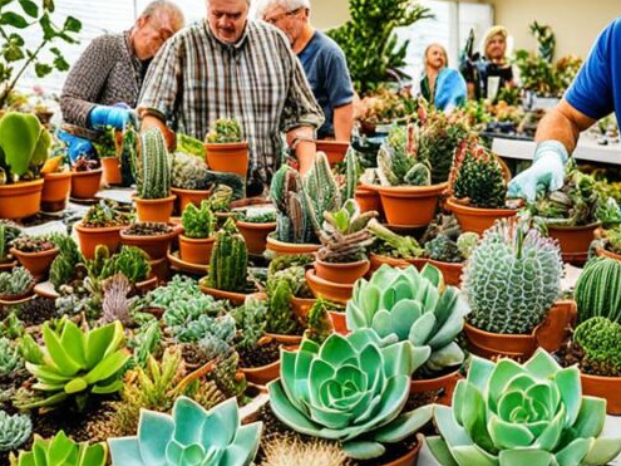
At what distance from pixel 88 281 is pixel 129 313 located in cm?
23

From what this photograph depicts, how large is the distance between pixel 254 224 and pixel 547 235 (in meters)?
0.83

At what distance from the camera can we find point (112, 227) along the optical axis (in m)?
2.11

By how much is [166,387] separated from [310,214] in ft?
2.69

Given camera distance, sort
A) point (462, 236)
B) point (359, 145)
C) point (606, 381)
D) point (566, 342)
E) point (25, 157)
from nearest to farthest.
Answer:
point (606, 381) < point (566, 342) < point (462, 236) < point (25, 157) < point (359, 145)

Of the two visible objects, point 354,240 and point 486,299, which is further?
point 354,240

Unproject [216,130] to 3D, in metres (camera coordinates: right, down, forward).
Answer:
(-0.35, -0.37, 2.71)

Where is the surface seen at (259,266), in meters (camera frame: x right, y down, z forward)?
(-0.15, 0.10, 2.14)

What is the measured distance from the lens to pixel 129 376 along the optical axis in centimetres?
124

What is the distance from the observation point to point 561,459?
90 centimetres

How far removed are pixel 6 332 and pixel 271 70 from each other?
6.49 ft

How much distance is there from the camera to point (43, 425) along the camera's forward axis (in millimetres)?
1242

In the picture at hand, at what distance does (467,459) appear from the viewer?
2.98ft

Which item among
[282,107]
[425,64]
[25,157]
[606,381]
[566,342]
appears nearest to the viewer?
[606,381]

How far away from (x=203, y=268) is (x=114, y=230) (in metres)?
0.29

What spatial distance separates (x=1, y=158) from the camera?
244cm

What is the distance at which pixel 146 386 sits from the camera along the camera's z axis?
117cm

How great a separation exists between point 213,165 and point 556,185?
120 centimetres

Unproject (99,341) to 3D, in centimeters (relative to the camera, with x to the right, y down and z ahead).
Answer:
(-37, 19, 126)

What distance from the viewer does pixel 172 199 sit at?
2327 millimetres

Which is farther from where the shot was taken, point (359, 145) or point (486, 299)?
point (359, 145)

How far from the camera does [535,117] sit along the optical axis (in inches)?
288

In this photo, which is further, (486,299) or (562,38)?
(562,38)
